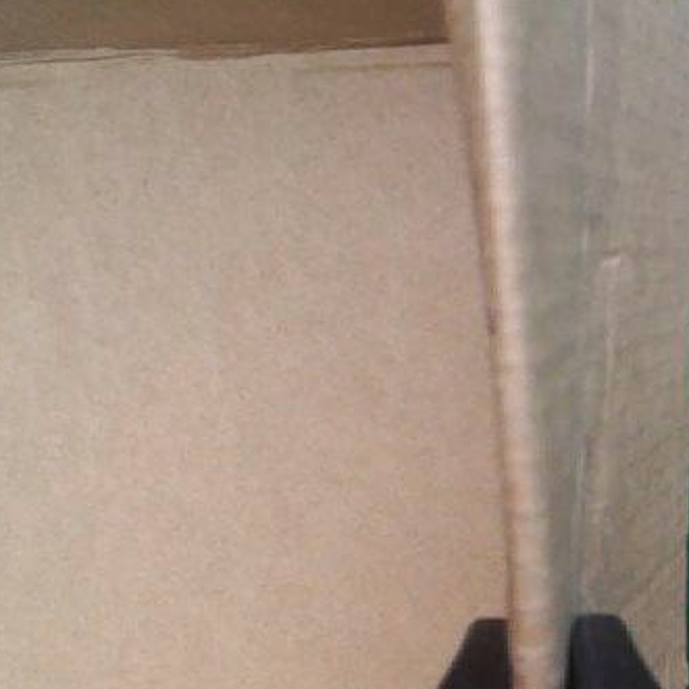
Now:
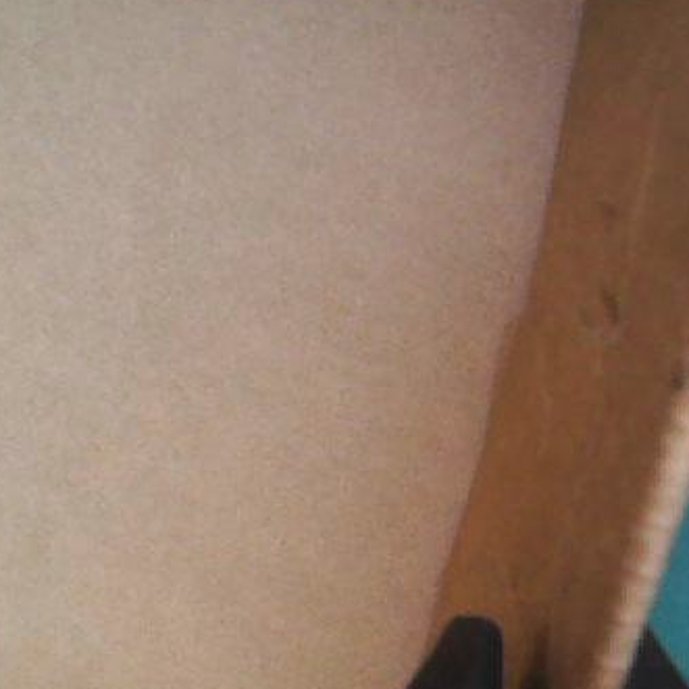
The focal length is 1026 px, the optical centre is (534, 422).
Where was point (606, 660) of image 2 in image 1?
moved
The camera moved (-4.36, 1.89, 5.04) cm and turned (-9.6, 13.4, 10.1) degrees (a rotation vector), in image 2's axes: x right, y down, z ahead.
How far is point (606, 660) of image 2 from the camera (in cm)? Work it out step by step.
Match in image 1: it moved, so can't triangulate
Depth ≈ 9.2 cm
